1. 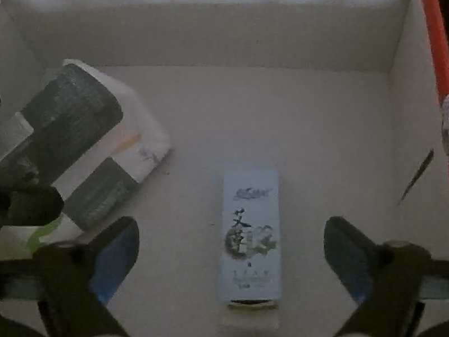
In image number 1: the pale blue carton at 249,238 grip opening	3 cm
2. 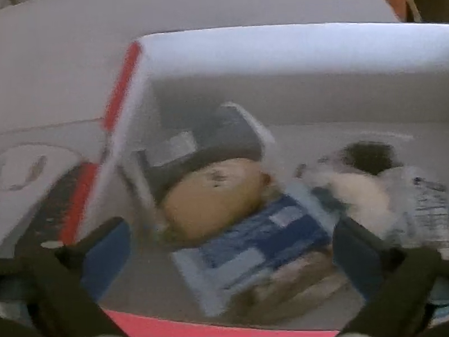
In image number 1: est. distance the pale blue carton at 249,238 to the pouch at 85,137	11 cm
